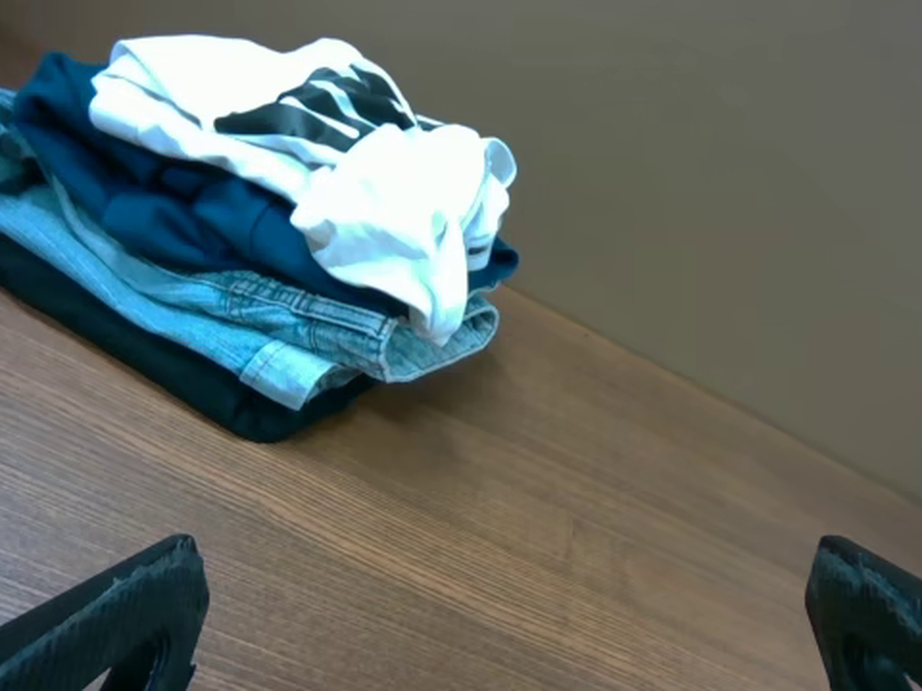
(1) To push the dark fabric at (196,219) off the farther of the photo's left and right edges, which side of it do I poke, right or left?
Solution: Left
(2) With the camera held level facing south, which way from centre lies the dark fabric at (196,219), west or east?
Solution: East
